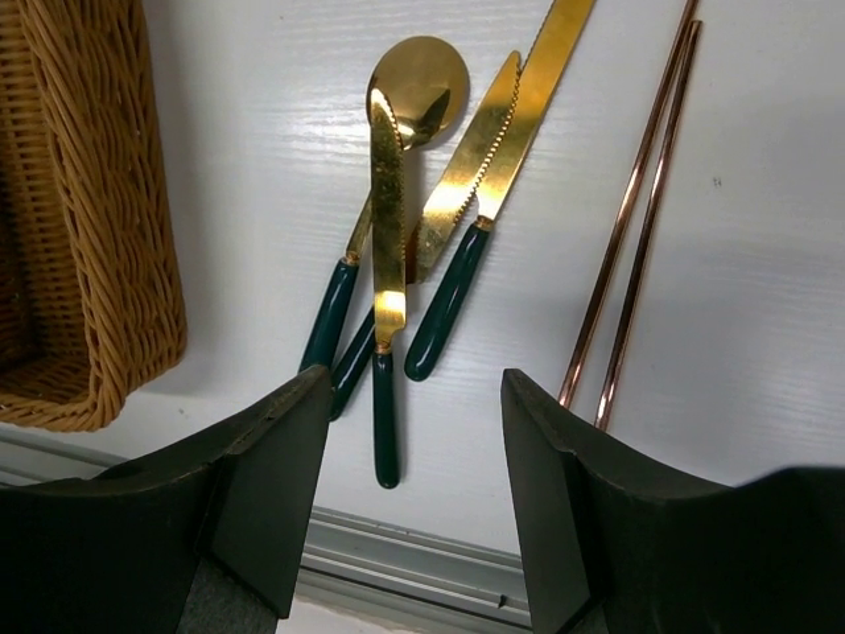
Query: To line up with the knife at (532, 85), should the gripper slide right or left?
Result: right
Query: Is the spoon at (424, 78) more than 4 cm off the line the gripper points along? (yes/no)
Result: no
